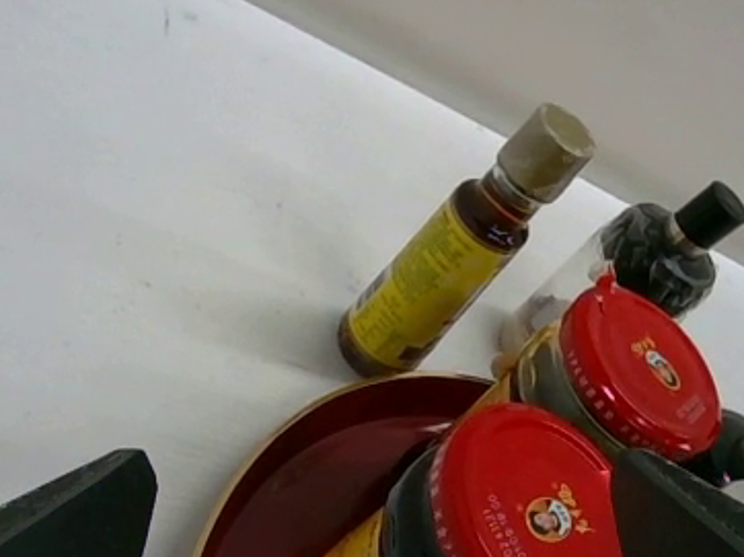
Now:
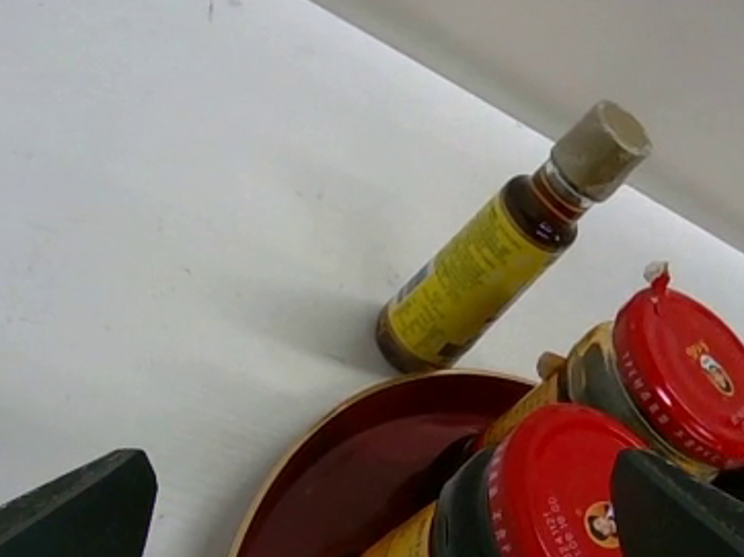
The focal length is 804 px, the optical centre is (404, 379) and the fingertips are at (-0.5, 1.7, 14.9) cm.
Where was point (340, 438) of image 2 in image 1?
[302, 444]
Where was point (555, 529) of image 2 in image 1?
[495, 526]
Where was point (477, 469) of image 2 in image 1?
[423, 470]
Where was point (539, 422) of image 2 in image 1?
[481, 422]
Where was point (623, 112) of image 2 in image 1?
[567, 114]
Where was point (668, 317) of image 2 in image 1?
[614, 315]
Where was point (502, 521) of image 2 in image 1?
[443, 519]
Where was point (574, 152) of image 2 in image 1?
[520, 155]
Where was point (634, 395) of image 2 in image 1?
[580, 393]
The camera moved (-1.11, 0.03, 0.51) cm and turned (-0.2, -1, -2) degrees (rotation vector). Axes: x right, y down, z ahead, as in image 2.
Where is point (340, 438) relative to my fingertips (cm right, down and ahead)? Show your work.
Same point in image 1: (302, 444)
Lens distortion: small
Without the rotation = (302, 444) rotated by (0.2, 1, 2) degrees = (314, 438)
Parallax in x = 314 - 340 = -26 px
Pixels from centre = 314 - 404 = -90 px
Depth = (focal length · move right - pixels from centre · move ahead) / parallax = (804 · (-1.11) - (-90) · 0.51) / (-26) = (-892.44 - (-45.9)) / (-26) = -846.54 / (-26) = 32.6 cm
Right of the camera = (x - centre x) · depth / focal length = (340 - 404) · 32.6 / 804 = -2.6 cm
Down from the camera = (y - centre y) · depth / focal length = (438 - 379) · 32.6 / 804 = 2.4 cm
Offset = (right, down, depth) - fingertips = (-2.6, 2.4, 32.6) - (-0.5, 1.7, 14.9) = (-2.1, 0.7, 17.7) cm
Between the fingers? no
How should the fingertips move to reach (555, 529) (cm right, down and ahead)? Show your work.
Same point in image 1: (495, 526)
Lens distortion: small
Without the rotation = (495, 526) rotated by (0.2, 1, 2) degrees = (504, 527)
Parallax in x = 504 - 555 = -51 px
Pixels from centre = 504 - 404 = 100 px
Depth = (focal length · move right - pixels from centre · move ahead) / parallax = (804 · (-1.11) - 100 · 0.51) / (-51) = (-892.44 - 51) / (-51) = -943.44 / (-51) = 18.5 cm
Right of the camera = (x - centre x) · depth / focal length = (555 - 404) · 18.5 / 804 = 3.5 cm
Down from the camera = (y - centre y) · depth / focal length = (529 - 379) · 18.5 / 804 = 3.5 cm
Offset = (right, down, depth) - fingertips = (3.5, 3.5, 18.5) - (-0.5, 1.7, 14.9) = (4.0, 1.8, 3.6) cm
Between the fingers? no
